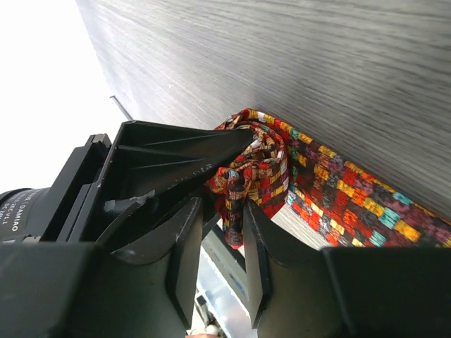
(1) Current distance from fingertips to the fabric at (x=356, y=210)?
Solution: Around 67 millimetres
